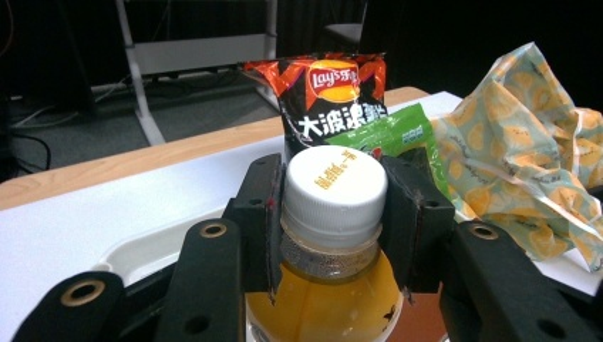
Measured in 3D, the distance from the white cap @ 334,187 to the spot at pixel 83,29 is 2.02 m.
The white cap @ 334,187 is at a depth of 0.09 m.
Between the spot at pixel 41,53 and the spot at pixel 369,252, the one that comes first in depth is the spot at pixel 369,252.
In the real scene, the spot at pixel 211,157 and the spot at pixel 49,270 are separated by 0.21 m, point to point.
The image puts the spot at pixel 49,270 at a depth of 0.27 m.
